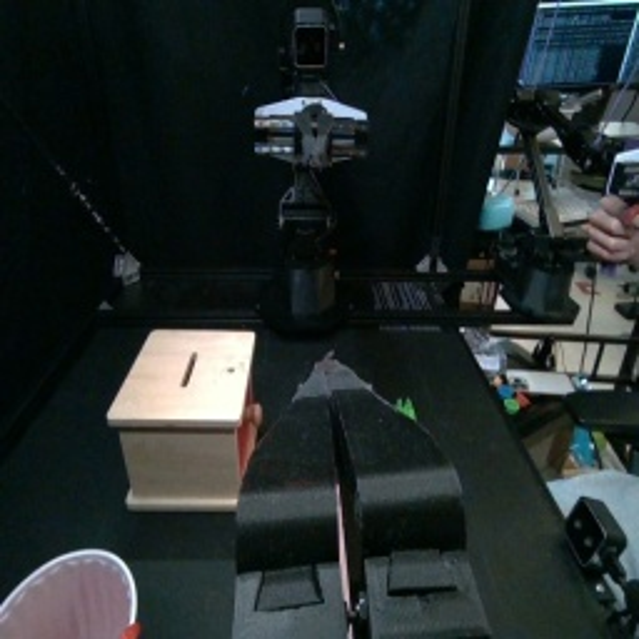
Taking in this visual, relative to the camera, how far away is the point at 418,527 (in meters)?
0.071

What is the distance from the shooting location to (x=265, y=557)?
0.232 feet
